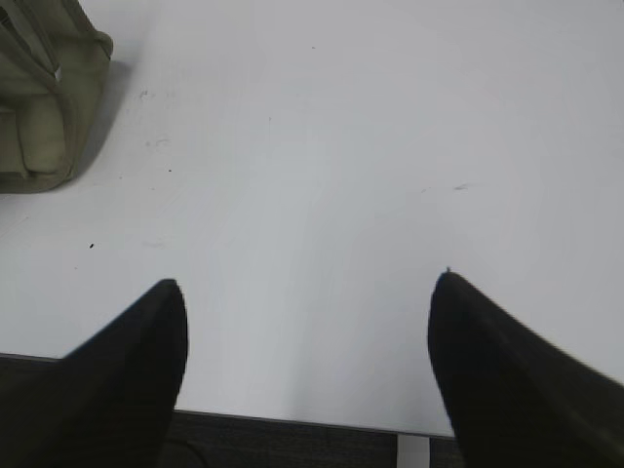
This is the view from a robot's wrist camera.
Give the straight-line distance between the yellow bag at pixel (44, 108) and the tool tip. In meters, please. Just the number.
0.331

